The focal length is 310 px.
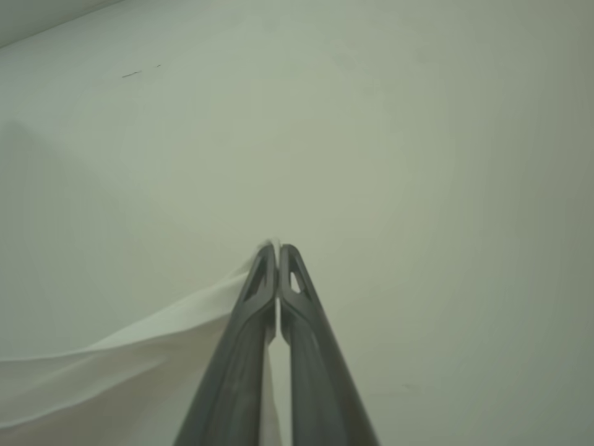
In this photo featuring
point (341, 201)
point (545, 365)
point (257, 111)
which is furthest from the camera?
point (257, 111)

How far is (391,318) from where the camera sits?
0.504 m

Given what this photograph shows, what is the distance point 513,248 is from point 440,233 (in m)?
0.119

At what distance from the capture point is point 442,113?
638 millimetres

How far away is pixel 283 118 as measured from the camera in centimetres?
74.5

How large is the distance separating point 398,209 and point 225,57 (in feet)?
2.068

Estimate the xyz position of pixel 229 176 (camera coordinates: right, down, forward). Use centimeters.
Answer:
(-15.7, -10.8, 71.0)

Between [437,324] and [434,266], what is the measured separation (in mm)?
99

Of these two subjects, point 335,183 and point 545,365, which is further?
point 335,183

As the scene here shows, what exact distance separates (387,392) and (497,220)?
1.164 ft

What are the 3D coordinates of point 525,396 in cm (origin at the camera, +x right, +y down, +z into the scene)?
(34.4, 26.0, 42.7)

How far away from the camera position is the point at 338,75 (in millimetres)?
722

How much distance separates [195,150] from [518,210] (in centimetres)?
68.1

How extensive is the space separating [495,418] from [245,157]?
0.673 m

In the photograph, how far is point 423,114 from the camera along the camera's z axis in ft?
2.140

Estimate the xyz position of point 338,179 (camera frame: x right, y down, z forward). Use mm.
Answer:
(87, -90, 642)

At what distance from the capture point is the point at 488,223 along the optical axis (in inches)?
21.30

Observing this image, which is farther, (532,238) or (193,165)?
(193,165)

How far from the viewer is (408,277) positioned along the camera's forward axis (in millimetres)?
526

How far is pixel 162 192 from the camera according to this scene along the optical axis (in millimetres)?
707

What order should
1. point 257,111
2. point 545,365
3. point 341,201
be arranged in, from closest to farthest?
point 545,365, point 341,201, point 257,111

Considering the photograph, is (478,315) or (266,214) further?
(266,214)

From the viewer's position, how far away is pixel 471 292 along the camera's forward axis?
0.501 metres
